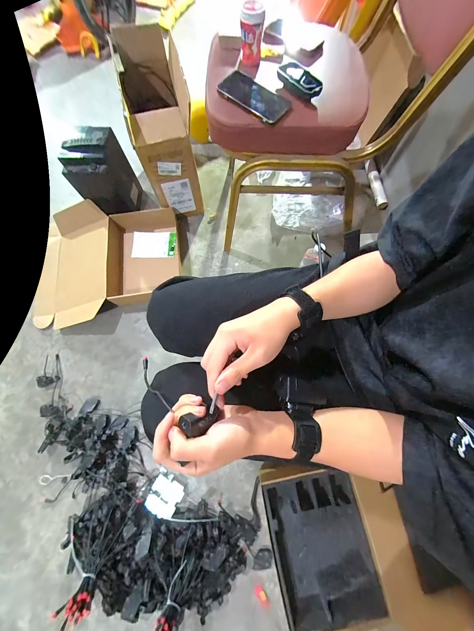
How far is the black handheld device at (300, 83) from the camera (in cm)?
49.0
